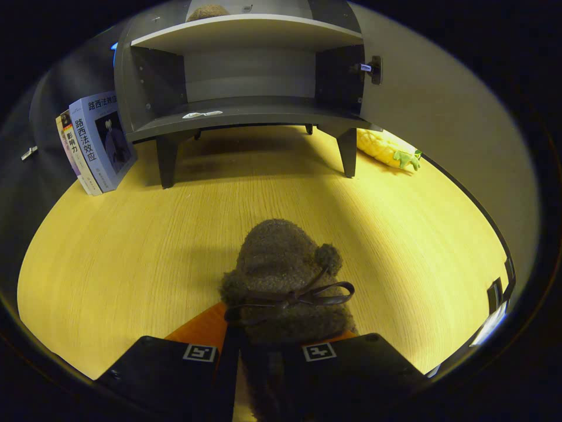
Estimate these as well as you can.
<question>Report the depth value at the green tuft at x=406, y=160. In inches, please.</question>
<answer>About 14.2 in.</answer>
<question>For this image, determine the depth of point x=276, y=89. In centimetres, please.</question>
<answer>Point x=276, y=89 sits about 42.2 cm away.</answer>
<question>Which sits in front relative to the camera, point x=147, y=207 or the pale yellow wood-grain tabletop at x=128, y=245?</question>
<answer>Looks like the pale yellow wood-grain tabletop at x=128, y=245.</answer>
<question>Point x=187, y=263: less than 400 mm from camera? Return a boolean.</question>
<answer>True</answer>
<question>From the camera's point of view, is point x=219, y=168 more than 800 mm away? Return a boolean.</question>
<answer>False</answer>
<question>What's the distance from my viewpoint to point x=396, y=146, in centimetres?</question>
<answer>About 36.6 cm from the camera.</answer>
